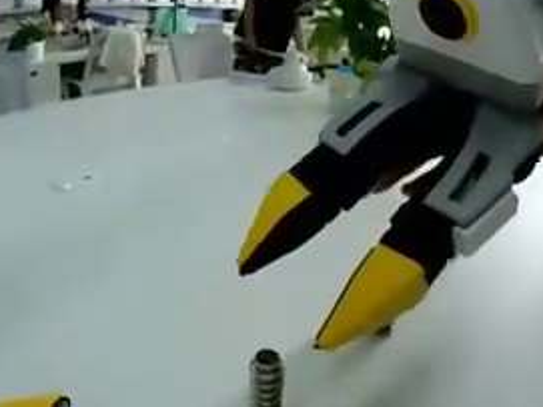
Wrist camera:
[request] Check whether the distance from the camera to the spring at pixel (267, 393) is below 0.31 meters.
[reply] yes
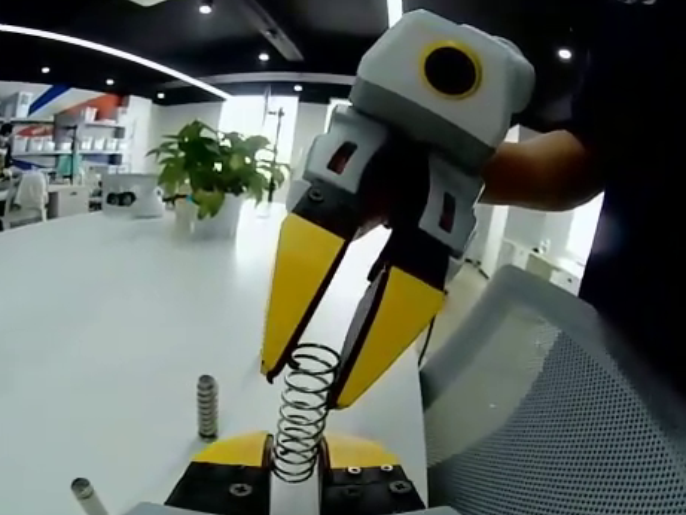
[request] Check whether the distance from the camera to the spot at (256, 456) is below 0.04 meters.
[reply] no
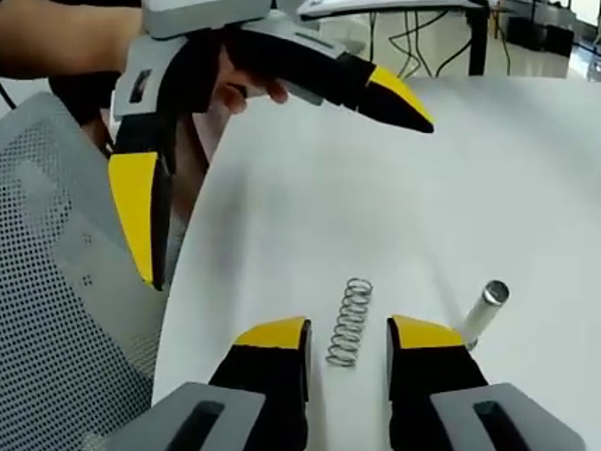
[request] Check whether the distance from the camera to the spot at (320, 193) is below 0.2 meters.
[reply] no
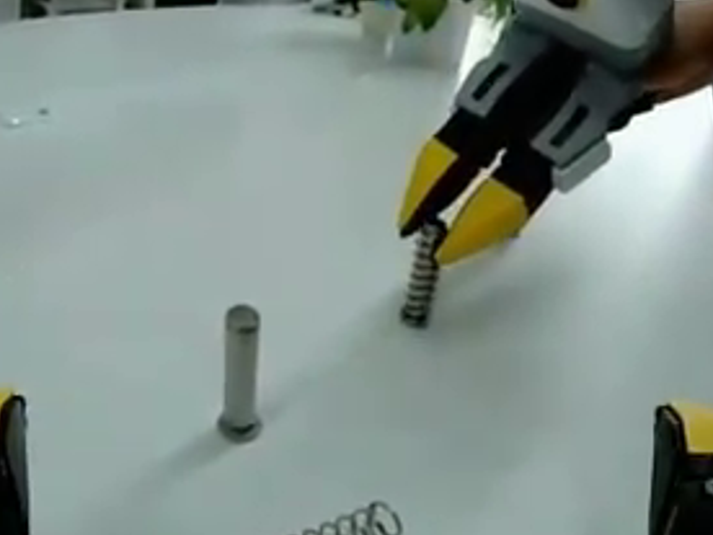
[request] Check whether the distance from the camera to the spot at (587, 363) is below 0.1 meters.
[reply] no
